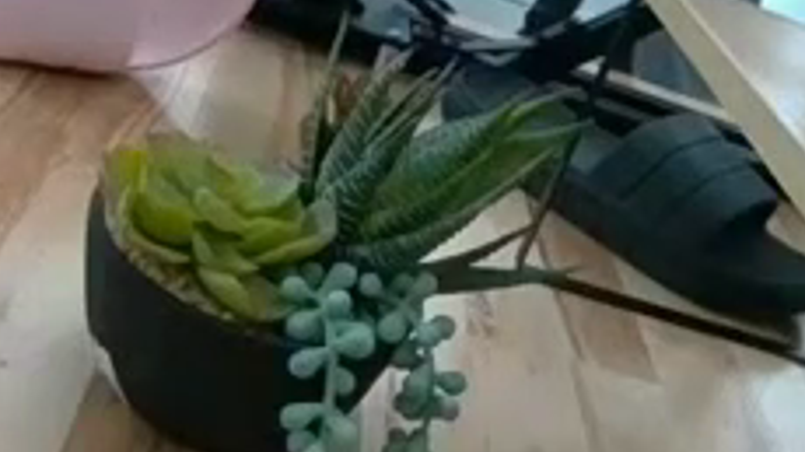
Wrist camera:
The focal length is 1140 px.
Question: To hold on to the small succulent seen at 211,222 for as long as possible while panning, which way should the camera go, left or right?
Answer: left

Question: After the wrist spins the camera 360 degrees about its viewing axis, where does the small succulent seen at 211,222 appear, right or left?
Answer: left

